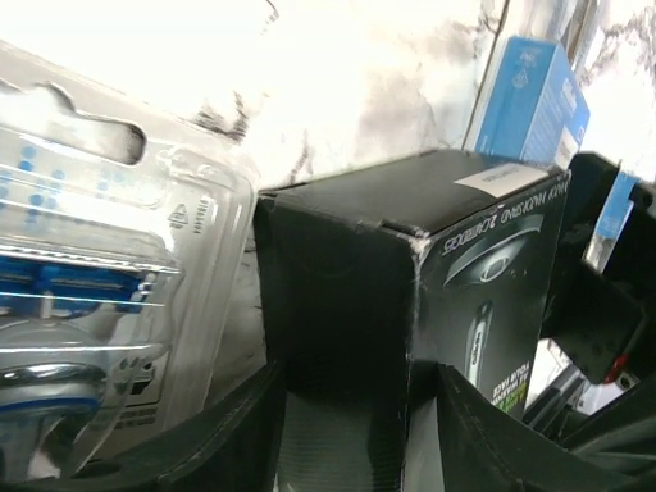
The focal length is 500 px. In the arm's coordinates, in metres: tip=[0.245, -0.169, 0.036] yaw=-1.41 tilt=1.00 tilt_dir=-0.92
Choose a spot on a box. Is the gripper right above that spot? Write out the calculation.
Box: pixel (405, 265)
Spot straight below the gripper: (293, 348)
Gap right in the picture: about -0.011 m (as if seen from straight overhead; perspective puts the point's pixel right of the landing spot)
Gap up in the picture: about 0.043 m
Picture right, in the arm's axes = (cos(yaw), sin(yaw)) = (cos(-1.41), sin(-1.41)) = (0.160, -0.987)
Picture up, in the arm's axes = (-sin(yaw), cos(yaw)) = (0.987, 0.160)
Move = gap right * picture right + gap up * picture up = -0.011 * (0.160, -0.987) + 0.043 * (0.987, 0.160) = (0.041, 0.018) m
New position = tip + move = (0.245, -0.169) + (0.041, 0.018) = (0.286, -0.151) m
Length of the move = sqrt(0.041^2 + 0.018^2) = 0.045 m
Lined up (within 0.02 m)? 0.045 >= 0.02, so no
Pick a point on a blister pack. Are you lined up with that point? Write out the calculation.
Blister pack: pixel (112, 208)
Spot straight below the gripper: (293, 348)
Gap right in the picture: about -0.047 m
Gap up in the picture: about 0.057 m
Picture right, in the arm's axes = (cos(yaw), sin(yaw)) = (cos(-1.41), sin(-1.41)) = (0.160, -0.987)
Picture up, in the arm's axes = (-sin(yaw), cos(yaw)) = (0.987, 0.160)
Move = gap right * picture right + gap up * picture up = -0.047 * (0.160, -0.987) + 0.057 * (0.987, 0.160) = (0.049, 0.056) m
New position = tip + move = (0.245, -0.169) + (0.049, 0.056) = (0.294, -0.113) m
Length of the move = sqrt(0.049^2 + 0.056^2) = 0.074 m
Lined up (within 0.02 m)? 0.074 >= 0.02, so no
